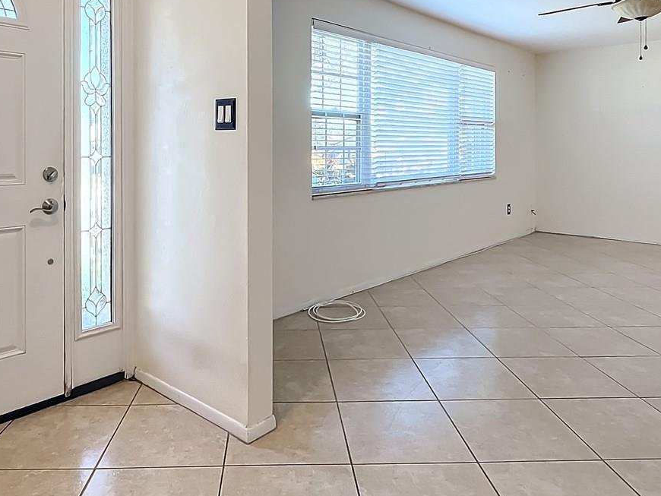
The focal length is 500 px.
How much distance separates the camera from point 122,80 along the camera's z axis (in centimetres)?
234

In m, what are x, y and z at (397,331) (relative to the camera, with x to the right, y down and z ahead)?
(0.42, 0.52, 3.48)

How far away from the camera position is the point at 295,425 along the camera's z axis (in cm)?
229

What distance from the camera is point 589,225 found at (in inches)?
274

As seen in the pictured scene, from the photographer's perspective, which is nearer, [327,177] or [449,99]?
[327,177]

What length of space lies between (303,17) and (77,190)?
2.08 metres

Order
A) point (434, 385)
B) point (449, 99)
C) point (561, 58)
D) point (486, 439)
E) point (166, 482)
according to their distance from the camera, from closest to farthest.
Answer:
1. point (166, 482)
2. point (486, 439)
3. point (434, 385)
4. point (449, 99)
5. point (561, 58)

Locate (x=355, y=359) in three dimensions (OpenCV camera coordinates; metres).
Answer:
(0.13, 0.61, 3.01)

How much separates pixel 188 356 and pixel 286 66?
2.08m

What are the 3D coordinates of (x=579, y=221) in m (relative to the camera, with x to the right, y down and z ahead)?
(3.27, -0.42, 7.02)

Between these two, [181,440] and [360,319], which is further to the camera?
[360,319]

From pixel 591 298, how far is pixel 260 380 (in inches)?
125

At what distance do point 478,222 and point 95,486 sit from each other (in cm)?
504

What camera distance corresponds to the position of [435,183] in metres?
5.16

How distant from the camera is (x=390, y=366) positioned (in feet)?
9.63

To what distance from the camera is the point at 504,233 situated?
6615 millimetres

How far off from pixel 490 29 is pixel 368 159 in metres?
2.46

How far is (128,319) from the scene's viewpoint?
2579 millimetres

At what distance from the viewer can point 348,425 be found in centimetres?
232

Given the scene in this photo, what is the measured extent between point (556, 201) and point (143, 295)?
6.18 m

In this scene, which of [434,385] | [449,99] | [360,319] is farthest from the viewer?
[449,99]

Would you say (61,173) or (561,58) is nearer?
(61,173)

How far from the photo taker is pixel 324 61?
3.68 metres
